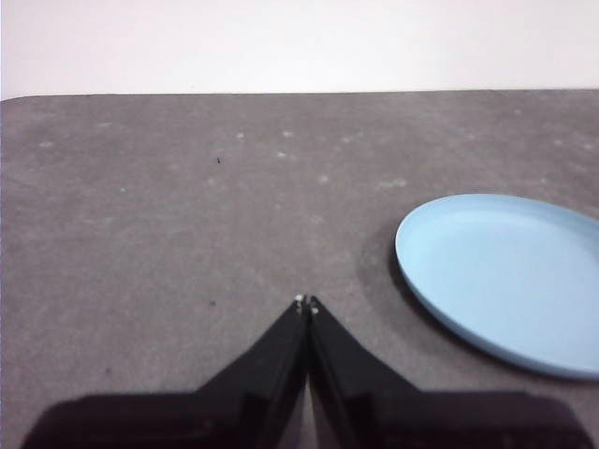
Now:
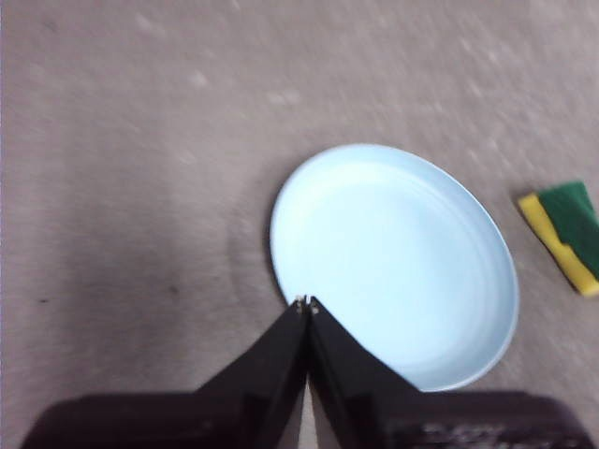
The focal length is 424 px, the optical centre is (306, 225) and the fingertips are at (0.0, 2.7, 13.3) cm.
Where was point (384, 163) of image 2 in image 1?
[493, 208]
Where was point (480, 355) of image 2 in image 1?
out of view
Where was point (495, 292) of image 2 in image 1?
out of view
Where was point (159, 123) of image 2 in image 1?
[295, 203]
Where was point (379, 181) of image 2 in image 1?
[494, 224]
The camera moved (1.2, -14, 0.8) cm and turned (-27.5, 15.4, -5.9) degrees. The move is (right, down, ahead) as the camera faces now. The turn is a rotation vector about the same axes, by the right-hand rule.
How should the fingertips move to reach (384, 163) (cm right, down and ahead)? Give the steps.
Same point in image 1: (493, 208)
Lens distortion: small
Corrected for the turn = (493, 208) rotated by (27.5, -15.4, 5.9) degrees = (394, 9)
Shift in y = 9 − 163 = -154 px
Pixels from centre = 9 − 225 = -216 px
Depth = (focal length × move down − pixels from centre × move ahead) ÷ shift = (424 × (-14) − (-216) × 0.8) ÷ (-154) = (-5936 − (-172.8)) ÷ (-154) = -5763.2 ÷ (-154) = 37.4 cm
Right of the camera = (x − centre x) × depth ÷ focal length = (384 − 306) × 37.4 ÷ 424 = 6.9 cm
Down from the camera = (y − centre y) × depth ÷ focal length = (163 − 225) × 37.4 ÷ 424 = -5.5 cm
Offset = (right, down, depth) − fingertips = (6.9, -5.5, 37.4) − (0.0, 2.7, 13.3) = (6.9, -8.2, 24.1) cm
Between the fingers? no
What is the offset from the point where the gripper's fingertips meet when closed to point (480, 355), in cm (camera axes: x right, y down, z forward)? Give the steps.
Same point in image 1: out of view, so can't triangulate
Depth ≈ 31.6 cm
Right of the camera = (x − centre x) × depth ÷ focal length = (480 − 306) × 31.6 ÷ 424 = 13.0 cm
Down from the camera = (y − centre y) × depth ÷ focal length = (355 − 225) × 31.6 ÷ 424 = 9.7 cm
Offset = (right, down, depth) − fingertips = (13.0, 9.7, 31.6) − (0.0, 2.7, 13.3) = (13.0, 7.0, 18.3) cm
Between the fingers? no
